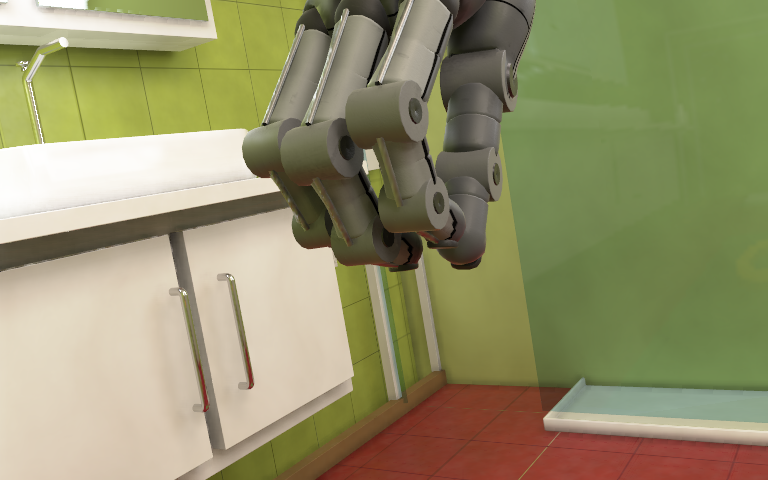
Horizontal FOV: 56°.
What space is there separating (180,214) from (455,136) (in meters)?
1.541

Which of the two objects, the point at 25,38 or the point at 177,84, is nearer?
the point at 25,38

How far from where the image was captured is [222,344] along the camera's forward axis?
1.715 m

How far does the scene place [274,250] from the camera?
188.8 cm

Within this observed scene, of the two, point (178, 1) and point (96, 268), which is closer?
point (96, 268)

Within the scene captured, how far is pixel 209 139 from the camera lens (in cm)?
174.0

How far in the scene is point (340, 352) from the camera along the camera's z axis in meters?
2.080

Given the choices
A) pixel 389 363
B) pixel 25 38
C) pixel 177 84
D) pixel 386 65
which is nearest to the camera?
pixel 386 65

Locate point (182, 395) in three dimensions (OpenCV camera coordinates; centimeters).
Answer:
(-44.4, 34.3, 160.7)

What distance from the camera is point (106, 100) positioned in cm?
221.1

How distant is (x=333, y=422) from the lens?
9.767 ft

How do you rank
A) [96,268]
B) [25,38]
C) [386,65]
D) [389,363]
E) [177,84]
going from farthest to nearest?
1. [389,363]
2. [177,84]
3. [25,38]
4. [96,268]
5. [386,65]

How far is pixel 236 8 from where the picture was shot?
2.704 m

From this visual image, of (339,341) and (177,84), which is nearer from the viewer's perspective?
(339,341)

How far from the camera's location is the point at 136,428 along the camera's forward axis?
1503mm

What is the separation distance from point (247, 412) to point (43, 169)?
73.9cm

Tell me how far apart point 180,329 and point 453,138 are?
4.831ft

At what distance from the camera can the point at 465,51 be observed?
9.99 inches

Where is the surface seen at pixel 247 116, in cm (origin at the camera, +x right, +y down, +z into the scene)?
(-50.7, -45.9, 270.7)

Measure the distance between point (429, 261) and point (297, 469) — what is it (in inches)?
47.08

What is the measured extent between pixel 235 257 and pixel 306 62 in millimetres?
1574

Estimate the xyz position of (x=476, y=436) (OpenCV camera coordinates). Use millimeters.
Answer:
(350, 744, 2760)

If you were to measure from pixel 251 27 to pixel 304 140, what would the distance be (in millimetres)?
2716
